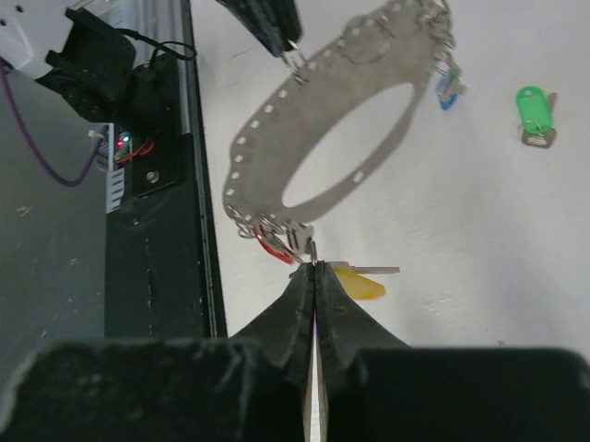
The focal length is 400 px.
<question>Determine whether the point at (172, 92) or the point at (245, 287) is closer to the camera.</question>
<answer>the point at (245, 287)</answer>
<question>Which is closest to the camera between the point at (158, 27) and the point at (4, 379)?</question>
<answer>the point at (4, 379)</answer>
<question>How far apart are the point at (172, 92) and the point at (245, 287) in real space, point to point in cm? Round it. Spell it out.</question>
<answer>twenty-eight centimetres</answer>
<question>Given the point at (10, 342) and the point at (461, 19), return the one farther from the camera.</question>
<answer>the point at (10, 342)</answer>
